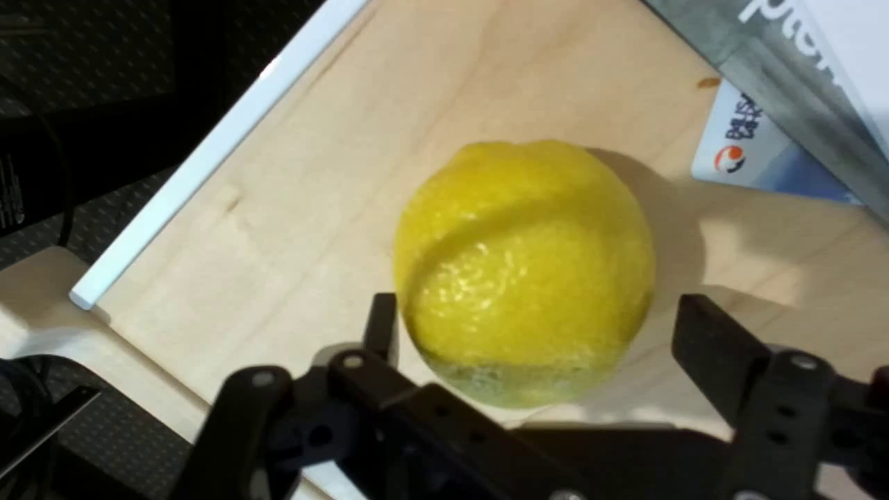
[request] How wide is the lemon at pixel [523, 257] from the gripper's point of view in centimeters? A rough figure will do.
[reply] 7 cm
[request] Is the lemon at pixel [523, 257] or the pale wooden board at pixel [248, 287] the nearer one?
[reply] the lemon
